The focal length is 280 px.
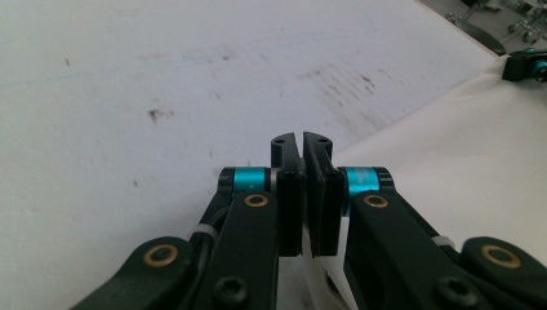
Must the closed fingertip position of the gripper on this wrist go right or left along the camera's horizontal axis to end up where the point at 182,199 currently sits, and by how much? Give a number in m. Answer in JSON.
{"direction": "left", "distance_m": 0.051}

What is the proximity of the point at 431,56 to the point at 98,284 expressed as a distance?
1.285ft

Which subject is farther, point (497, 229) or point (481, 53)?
point (481, 53)

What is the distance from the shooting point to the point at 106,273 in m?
0.101

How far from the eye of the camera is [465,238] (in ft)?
0.547

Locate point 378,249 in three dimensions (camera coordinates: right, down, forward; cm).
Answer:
(2.3, 2.1, 6.1)

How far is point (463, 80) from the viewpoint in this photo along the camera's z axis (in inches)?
12.92

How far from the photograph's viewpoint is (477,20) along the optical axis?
307.9 cm

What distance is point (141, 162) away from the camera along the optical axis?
132mm

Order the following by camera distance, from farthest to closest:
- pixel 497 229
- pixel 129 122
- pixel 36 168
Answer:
pixel 497 229 → pixel 129 122 → pixel 36 168

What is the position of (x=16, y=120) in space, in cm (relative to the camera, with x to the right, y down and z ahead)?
(-11.6, -1.5, 12.5)

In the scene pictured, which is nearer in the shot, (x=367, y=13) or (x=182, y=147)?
(x=182, y=147)

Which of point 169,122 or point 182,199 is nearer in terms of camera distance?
point 182,199

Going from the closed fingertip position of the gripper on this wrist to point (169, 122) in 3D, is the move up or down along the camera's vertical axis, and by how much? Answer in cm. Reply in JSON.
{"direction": "up", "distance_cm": 2.0}

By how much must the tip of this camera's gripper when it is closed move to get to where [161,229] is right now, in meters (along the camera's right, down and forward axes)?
(-0.057, 0.029, 0.005)

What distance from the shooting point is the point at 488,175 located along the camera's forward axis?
21.3 cm

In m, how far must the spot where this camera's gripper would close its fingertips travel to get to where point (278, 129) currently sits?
0.066

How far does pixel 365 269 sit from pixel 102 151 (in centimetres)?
12.2

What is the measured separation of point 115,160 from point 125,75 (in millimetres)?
61

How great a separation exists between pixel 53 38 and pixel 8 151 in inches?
3.31

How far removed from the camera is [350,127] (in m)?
0.200

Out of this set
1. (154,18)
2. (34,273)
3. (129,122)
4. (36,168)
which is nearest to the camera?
(34,273)

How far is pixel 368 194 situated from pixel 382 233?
0.054ft

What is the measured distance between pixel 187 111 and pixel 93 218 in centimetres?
7.4

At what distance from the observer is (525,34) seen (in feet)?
10.724

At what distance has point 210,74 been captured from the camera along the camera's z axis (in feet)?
0.616

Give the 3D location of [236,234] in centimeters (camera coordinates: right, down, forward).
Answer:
(-0.8, 1.8, 6.3)
